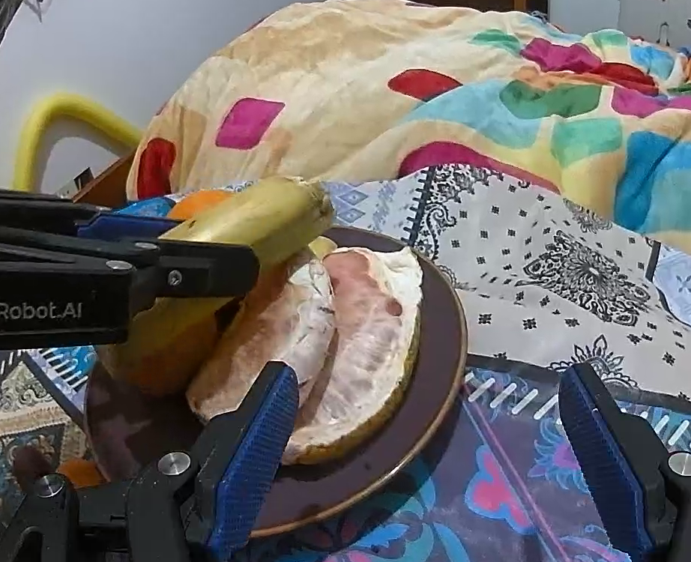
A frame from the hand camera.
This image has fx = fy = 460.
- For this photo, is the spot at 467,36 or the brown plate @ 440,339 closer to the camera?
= brown plate @ 440,339
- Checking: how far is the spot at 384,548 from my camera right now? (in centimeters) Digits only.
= 15
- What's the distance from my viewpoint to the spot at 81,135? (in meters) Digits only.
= 1.18
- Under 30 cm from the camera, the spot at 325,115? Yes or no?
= no
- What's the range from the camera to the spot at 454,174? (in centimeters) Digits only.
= 36
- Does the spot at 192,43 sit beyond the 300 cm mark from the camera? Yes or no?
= no
